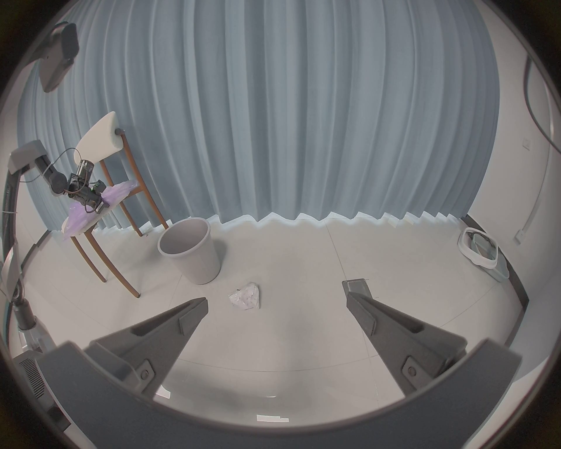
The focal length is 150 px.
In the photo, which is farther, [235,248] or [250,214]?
[250,214]

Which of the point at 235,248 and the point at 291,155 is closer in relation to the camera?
the point at 291,155

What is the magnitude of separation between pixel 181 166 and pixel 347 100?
884mm

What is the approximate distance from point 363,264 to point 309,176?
52.9 cm

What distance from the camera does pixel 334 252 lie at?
749mm

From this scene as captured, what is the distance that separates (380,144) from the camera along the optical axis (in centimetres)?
63.3

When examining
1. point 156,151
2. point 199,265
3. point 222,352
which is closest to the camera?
point 222,352

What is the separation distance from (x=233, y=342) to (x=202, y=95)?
98.8 centimetres

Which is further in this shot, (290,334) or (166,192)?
(166,192)

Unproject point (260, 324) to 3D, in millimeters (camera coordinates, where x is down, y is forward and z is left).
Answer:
(364, 494, 71)

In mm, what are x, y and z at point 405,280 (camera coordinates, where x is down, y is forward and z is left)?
(264, 574, -609)

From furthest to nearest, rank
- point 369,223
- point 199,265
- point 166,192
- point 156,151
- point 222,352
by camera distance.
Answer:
point 369,223, point 166,192, point 156,151, point 199,265, point 222,352

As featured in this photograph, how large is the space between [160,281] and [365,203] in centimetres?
125.3

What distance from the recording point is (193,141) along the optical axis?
26.29 inches

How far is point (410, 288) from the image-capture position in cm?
53.4

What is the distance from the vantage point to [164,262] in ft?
2.33

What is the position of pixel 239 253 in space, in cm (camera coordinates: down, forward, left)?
(14.6, 76.9, 21.0)

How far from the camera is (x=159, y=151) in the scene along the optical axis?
0.66 meters

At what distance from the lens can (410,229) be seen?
2.766ft

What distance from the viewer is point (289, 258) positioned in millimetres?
736

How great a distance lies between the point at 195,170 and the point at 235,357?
0.90 meters

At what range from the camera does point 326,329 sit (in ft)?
1.53

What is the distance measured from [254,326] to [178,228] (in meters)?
0.53
